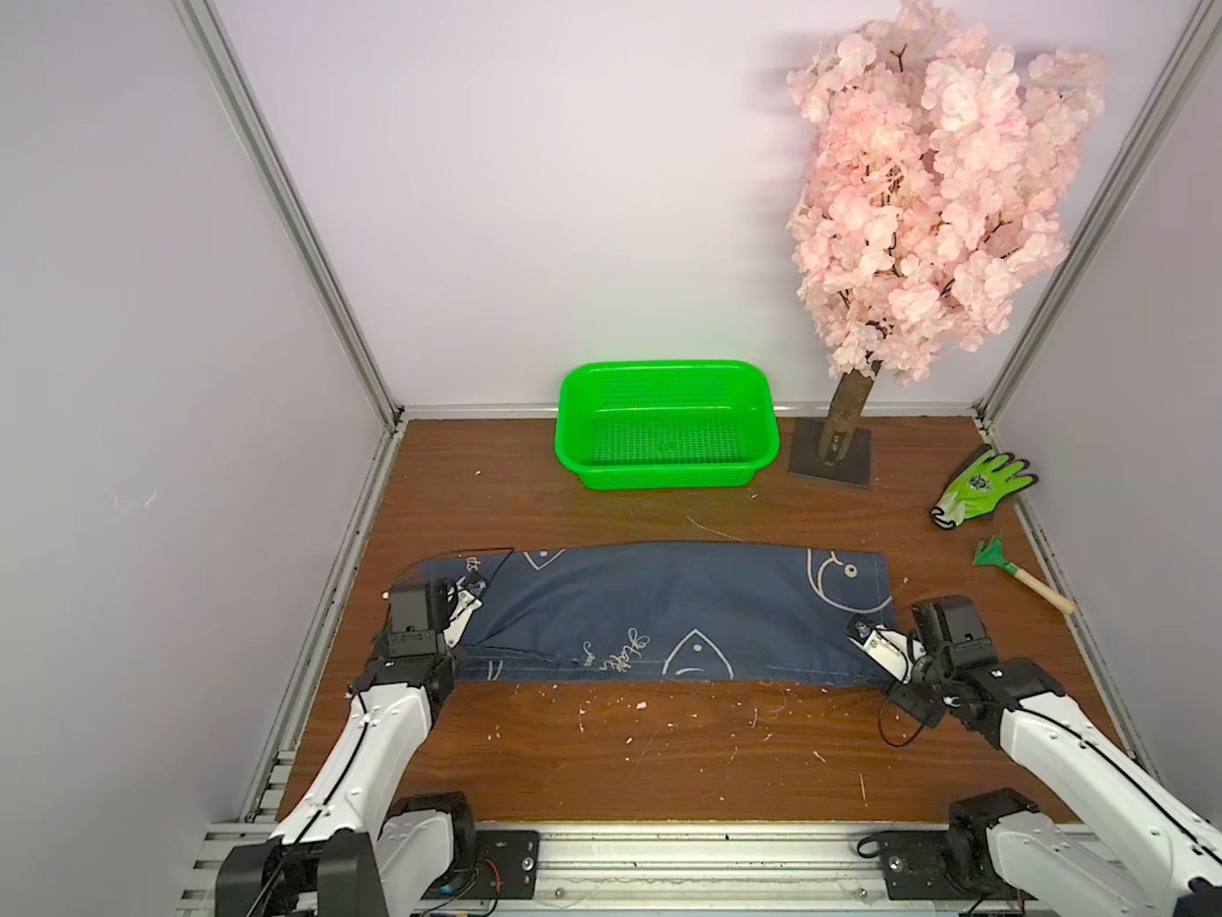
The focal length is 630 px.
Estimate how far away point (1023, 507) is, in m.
1.134
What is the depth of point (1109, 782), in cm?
49.0
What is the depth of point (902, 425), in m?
1.214
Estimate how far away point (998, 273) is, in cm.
67.3
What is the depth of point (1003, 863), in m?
0.619
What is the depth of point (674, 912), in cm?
72.9
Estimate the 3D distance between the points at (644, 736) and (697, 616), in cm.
19.0
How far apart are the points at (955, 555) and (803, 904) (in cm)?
56.0
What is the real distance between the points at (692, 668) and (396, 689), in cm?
42.3
